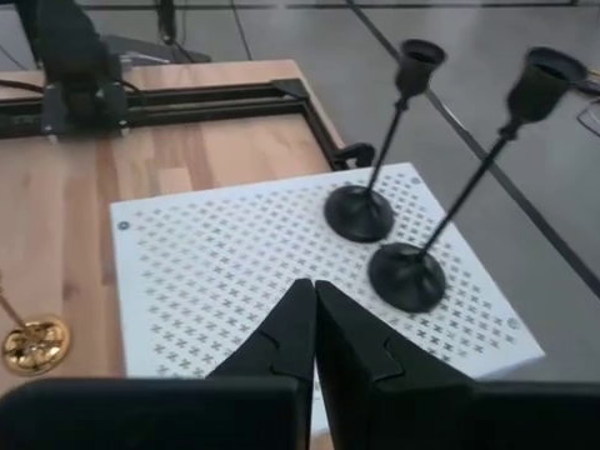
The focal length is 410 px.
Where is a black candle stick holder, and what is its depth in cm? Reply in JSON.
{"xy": [406, 273], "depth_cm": 34.3}
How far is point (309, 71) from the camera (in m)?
2.45
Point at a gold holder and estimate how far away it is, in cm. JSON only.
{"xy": [34, 349], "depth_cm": 42.3}
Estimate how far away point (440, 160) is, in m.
2.06
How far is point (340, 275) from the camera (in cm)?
35.3
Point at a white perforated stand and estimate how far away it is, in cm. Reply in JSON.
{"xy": [218, 245], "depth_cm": 35.6}
